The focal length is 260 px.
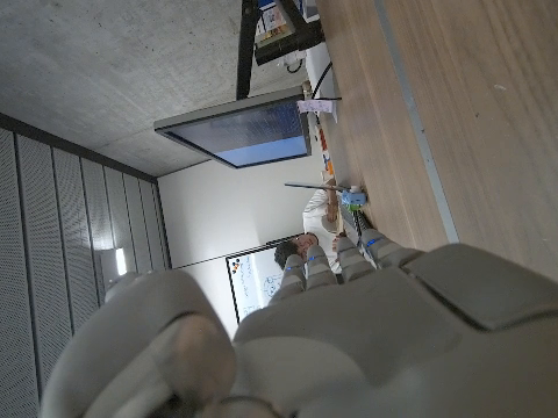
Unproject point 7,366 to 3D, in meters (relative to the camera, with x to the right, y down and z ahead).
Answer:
(-1.216, 0.648, 1.031)

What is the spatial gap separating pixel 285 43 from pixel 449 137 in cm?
53.6

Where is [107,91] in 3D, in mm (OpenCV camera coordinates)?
(-920, -578, 1337)

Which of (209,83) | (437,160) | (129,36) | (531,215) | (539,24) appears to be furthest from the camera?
(209,83)

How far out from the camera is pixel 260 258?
82.13 inches

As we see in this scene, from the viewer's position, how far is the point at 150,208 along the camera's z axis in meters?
2.322

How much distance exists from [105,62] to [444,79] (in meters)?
1.445

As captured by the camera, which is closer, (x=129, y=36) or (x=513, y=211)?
(x=513, y=211)

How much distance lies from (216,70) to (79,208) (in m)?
1.196

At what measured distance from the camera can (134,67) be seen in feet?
4.088

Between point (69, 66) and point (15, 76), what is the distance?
23.5 cm

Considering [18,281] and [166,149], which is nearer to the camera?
[18,281]

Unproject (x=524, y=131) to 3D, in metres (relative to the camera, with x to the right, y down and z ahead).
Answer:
(0.132, -0.038, 0.152)

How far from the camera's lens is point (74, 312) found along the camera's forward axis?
1387mm

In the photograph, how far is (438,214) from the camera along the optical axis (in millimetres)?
266

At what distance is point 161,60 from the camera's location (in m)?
1.254

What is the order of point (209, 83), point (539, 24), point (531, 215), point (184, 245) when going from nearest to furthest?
point (539, 24) < point (531, 215) < point (209, 83) < point (184, 245)

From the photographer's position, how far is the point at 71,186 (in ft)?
5.126

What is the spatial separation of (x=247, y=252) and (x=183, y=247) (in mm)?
706

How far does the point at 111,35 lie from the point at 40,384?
1.537 metres

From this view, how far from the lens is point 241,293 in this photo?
2.053 meters

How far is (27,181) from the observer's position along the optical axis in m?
1.306
